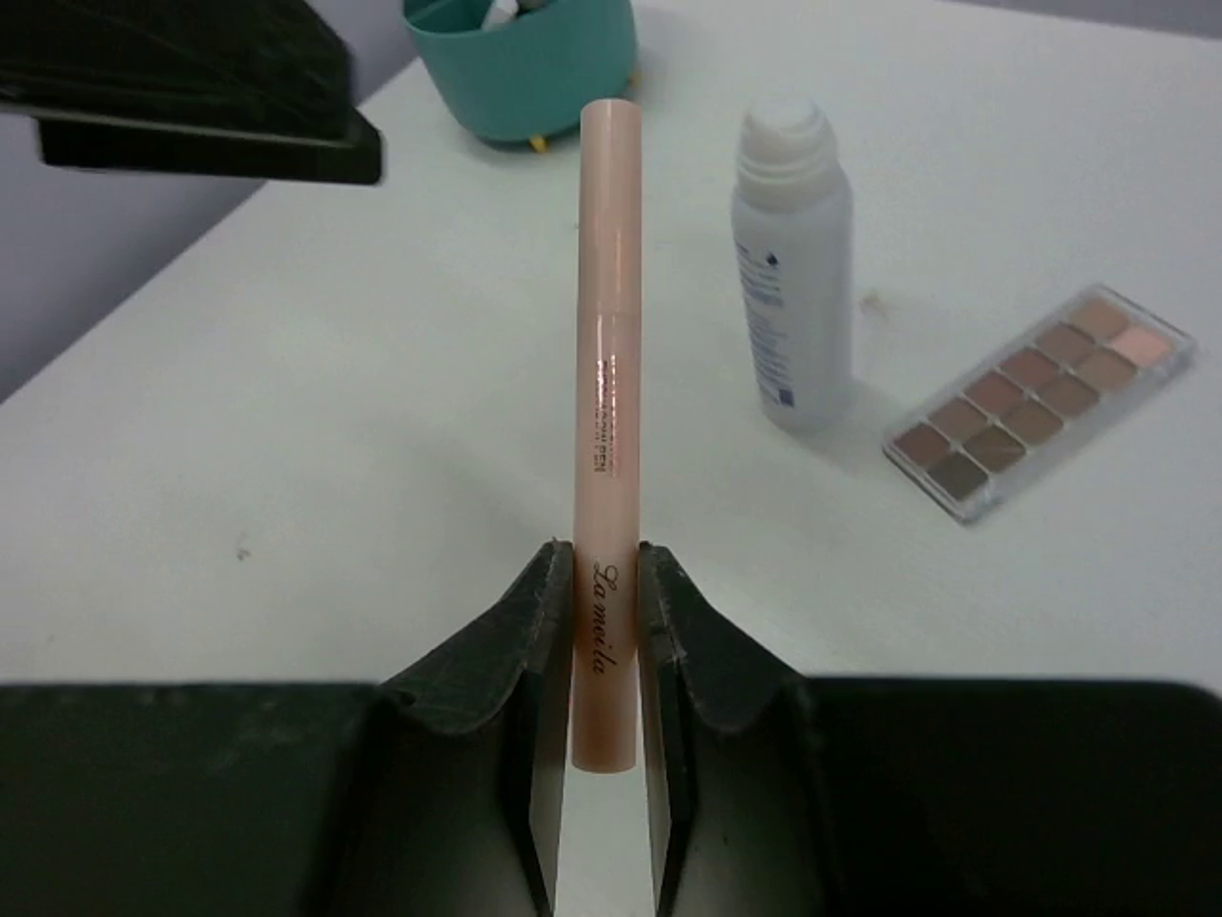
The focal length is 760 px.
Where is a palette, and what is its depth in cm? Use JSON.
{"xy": [1100, 354], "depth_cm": 33.0}
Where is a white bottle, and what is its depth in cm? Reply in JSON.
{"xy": [791, 214], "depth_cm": 25.2}
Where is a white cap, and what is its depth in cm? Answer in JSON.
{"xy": [787, 142], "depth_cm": 23.7}
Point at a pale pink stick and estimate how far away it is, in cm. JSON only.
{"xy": [608, 243], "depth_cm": 14.8}
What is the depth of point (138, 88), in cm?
15.1
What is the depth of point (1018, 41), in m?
0.459
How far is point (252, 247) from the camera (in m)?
0.559
